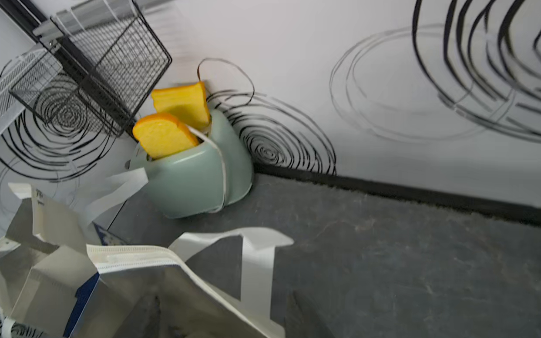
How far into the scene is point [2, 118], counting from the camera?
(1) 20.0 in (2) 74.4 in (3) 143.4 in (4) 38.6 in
(1)
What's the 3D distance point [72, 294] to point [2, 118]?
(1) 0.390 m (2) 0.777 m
(1)
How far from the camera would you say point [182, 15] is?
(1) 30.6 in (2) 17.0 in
(2)
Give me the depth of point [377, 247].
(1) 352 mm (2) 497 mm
(2)
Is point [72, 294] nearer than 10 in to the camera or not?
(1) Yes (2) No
(2)
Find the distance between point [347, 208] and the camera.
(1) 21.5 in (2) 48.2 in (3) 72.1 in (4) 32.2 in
(1)
